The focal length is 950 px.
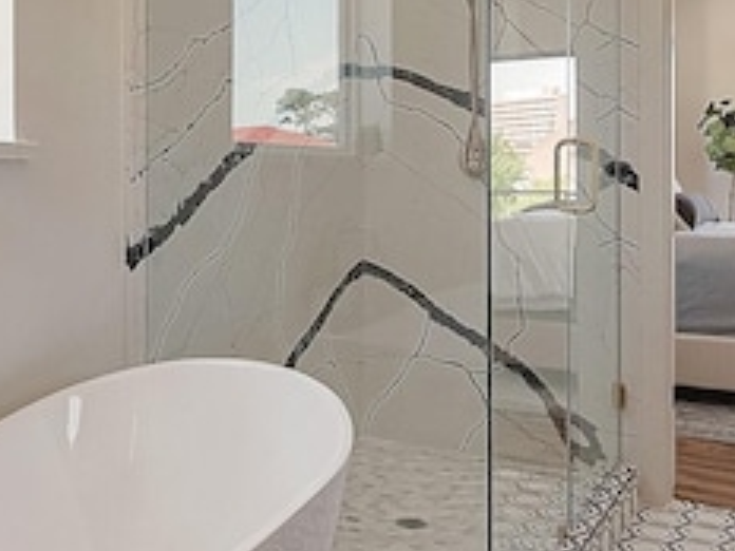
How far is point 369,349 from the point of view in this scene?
2.95m

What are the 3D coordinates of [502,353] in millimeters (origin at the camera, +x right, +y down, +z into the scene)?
(320, 183, 2486)

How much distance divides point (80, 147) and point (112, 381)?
1.87 feet

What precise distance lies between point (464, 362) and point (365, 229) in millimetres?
563

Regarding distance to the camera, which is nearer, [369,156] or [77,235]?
[77,235]

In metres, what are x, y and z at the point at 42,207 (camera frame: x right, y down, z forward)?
(-0.73, -0.15, 2.02)

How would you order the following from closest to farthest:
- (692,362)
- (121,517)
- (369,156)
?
(121,517) < (369,156) < (692,362)

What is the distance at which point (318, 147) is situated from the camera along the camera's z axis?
2872 mm

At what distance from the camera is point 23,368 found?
2000 mm

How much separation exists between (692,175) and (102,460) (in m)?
6.19

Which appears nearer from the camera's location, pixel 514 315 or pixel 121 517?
pixel 121 517

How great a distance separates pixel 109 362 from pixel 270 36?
104 centimetres

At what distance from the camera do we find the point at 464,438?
8.61 feet

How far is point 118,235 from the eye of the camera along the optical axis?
2266mm

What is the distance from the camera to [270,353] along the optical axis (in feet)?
8.96

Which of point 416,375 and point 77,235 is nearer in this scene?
point 77,235

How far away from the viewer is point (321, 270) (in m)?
2.92

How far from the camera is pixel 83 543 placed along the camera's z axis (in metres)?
1.77

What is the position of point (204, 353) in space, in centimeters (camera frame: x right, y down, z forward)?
(-44, 20, 250)

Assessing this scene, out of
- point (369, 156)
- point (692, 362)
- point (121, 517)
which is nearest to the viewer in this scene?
point (121, 517)

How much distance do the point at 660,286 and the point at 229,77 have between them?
4.87ft

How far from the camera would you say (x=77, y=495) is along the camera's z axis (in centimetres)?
180

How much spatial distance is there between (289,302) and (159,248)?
544mm
